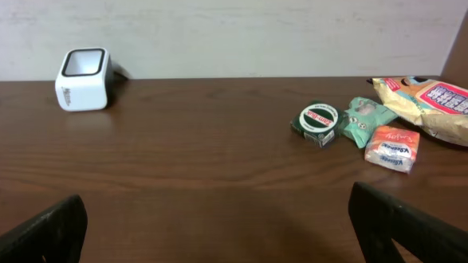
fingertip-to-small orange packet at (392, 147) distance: 345 millimeters
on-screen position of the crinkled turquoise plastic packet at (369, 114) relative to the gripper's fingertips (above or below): above
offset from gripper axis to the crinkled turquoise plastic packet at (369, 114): 252 millimeters right, 94 millimeters down
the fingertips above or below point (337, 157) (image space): below
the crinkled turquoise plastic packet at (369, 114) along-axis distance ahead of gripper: 307 millimeters
